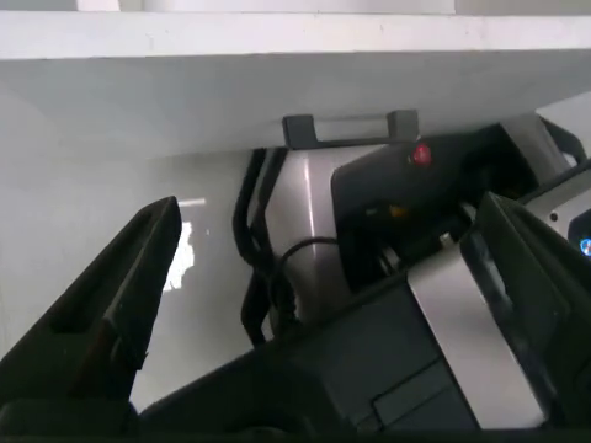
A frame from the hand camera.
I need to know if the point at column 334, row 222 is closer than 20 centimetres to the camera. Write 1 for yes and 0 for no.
0
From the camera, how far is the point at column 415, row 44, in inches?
7.1 inches.
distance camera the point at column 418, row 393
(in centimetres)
27.2 centimetres.
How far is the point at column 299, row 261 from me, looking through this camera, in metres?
0.496 metres.
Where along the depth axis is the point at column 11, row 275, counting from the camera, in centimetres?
61.3 centimetres.
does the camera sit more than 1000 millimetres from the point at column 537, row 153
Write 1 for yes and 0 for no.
0
